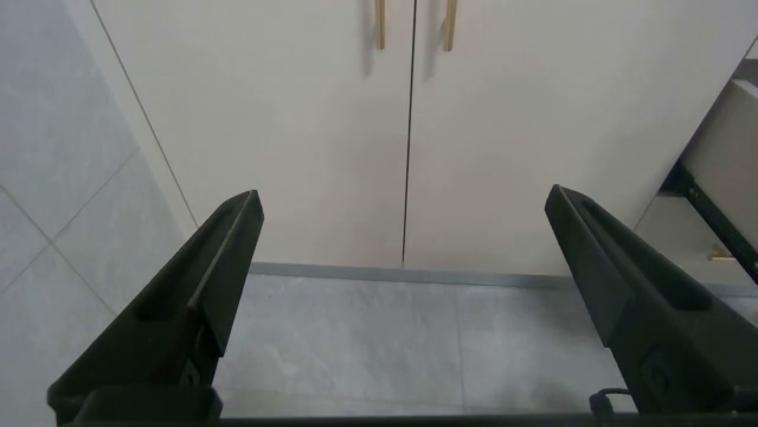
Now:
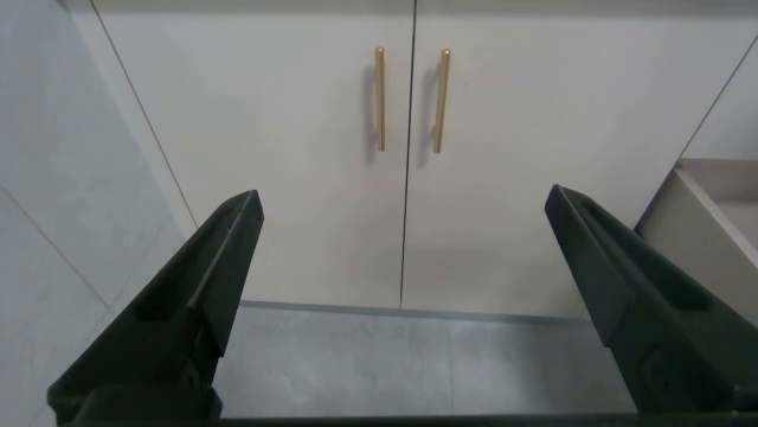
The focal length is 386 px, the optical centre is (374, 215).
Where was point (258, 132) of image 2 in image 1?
[234, 33]
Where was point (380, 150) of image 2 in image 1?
[379, 53]
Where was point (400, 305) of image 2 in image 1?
[402, 265]
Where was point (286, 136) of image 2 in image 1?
[266, 39]
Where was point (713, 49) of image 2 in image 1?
out of view
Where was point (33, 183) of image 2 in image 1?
out of view
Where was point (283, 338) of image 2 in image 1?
[272, 306]
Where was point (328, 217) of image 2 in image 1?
[319, 150]
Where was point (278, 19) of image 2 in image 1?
out of view
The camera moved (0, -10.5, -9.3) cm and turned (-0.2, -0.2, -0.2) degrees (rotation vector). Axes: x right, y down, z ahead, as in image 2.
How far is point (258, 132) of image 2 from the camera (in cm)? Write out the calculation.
Match in image 1: (234, 33)
Lens distortion: small
With the camera's turn undone = (234, 33) rotated by (0.2, 0.2, 0.2) degrees = (236, 31)
Parallax in y = 31 - 132 = -101 px
Pixels from centre = 31 - 215 = -184 px
Depth = (focal length * move down - pixels from centre * move ahead) / parallax = (386 * (-10.5) - (-184) * (-9.3)) / (-101) = (-4053 - 1711.2) / (-101) = -5764.2 / (-101) = 57.1 cm
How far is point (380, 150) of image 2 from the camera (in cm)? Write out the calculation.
Match in image 1: (379, 53)
Lens distortion: small
With the camera's turn undone = (379, 53) rotated by (0.2, 0.2, 0.2) degrees = (381, 51)
Parallax in y = 51 - 150 = -99 px
Pixels from centre = 51 - 215 = -164 px
Depth = (focal length * move down - pixels from centre * move ahead) / parallax = (386 * (-10.5) - (-164) * (-9.3)) / (-99) = (-4053 - 1525.2) / (-99) = -5578.2 / (-99) = 56.3 cm
